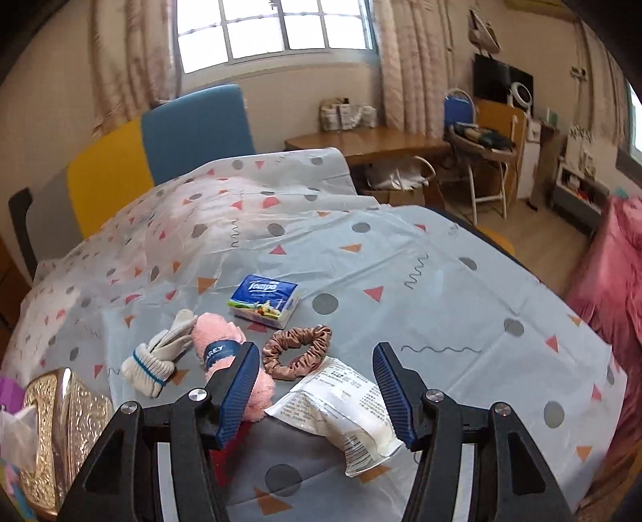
Camera-to-pixel (x=246, y=329) range? Give it in centimetres.
28.3cm
farther from camera: pixel (x=263, y=146) or pixel (x=144, y=116)?
Pixel (x=263, y=146)
How far is it from pixel (x=401, y=341) over to pixel (x=206, y=410)? Give it in centimetres.
21.8cm
Roughly how far is pixel (x=246, y=329) from pixel (x=467, y=192) in the actual scene? Give it in centimetres.
178.7cm
